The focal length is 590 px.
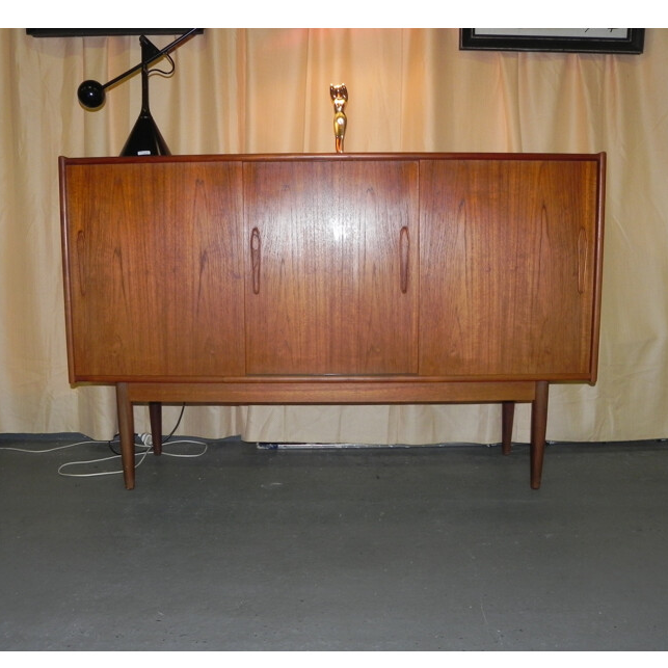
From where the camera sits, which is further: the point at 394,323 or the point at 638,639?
the point at 394,323

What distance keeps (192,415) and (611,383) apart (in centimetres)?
162

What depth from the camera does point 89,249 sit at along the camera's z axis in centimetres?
169

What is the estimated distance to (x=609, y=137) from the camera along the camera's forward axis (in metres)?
2.18

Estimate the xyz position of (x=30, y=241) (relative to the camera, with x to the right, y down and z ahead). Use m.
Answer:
(-1.14, -0.35, 2.23)

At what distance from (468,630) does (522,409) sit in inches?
48.7

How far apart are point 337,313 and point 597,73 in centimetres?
140

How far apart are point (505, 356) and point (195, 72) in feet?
4.95

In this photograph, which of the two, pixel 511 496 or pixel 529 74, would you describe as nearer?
pixel 511 496

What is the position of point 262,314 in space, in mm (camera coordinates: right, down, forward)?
(-204, -56, 1682)

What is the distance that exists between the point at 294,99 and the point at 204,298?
0.93 meters

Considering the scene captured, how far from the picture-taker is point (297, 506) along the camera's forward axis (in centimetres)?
173

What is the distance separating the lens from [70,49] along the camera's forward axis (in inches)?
86.0

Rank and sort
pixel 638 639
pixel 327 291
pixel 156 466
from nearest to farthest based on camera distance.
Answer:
pixel 638 639
pixel 327 291
pixel 156 466

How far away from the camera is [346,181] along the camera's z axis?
1634mm

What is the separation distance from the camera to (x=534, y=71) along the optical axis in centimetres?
215

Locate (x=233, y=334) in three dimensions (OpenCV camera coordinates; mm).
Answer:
(-289, 0, 1689)

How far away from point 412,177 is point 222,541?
3.61 feet

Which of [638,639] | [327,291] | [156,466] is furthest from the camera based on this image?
[156,466]

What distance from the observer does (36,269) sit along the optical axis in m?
2.23

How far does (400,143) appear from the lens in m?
2.17

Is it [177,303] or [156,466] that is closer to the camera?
[177,303]

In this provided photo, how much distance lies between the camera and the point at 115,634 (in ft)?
3.69
